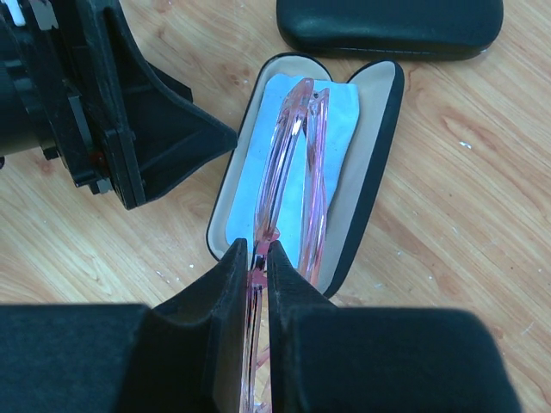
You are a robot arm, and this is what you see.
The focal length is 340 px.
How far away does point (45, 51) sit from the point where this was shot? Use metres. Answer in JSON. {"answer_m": 0.132}
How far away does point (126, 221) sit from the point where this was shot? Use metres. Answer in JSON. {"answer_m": 0.261}
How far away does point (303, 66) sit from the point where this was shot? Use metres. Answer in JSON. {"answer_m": 0.244}
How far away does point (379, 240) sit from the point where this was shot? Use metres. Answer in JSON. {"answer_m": 0.255}
